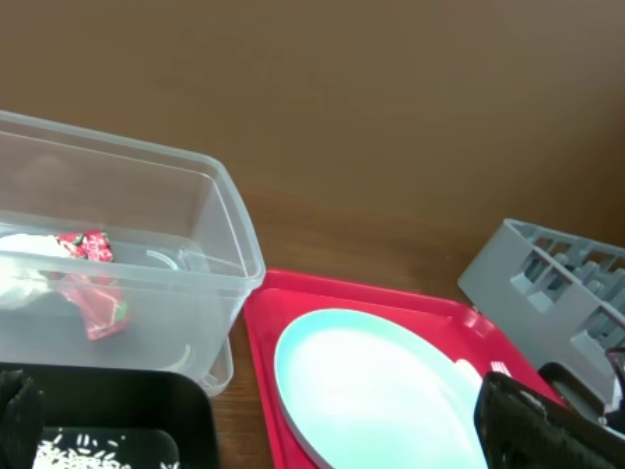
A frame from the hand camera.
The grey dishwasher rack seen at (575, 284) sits 0.483 meters from the camera.
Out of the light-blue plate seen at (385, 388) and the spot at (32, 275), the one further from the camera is the light-blue plate seen at (385, 388).
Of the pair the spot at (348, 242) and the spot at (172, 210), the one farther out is the spot at (348, 242).
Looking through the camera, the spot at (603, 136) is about 0.773 meters away.
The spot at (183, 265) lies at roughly 0.412 meters from the camera.
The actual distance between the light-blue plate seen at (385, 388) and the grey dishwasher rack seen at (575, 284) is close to 0.239 meters.
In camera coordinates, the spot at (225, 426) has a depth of 0.292 meters.
